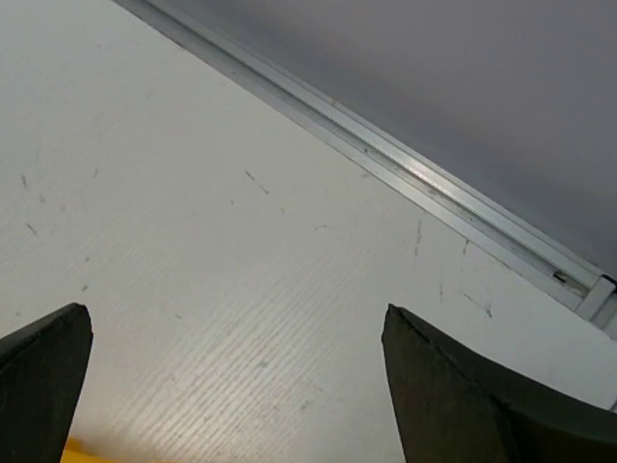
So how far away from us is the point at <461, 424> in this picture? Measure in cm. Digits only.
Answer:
9
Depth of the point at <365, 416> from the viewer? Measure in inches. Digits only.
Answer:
13
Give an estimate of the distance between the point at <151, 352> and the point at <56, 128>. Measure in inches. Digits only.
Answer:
8
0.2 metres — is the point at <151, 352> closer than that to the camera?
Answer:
no
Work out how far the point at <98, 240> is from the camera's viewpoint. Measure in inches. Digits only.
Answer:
15
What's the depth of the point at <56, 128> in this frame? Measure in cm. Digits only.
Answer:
43
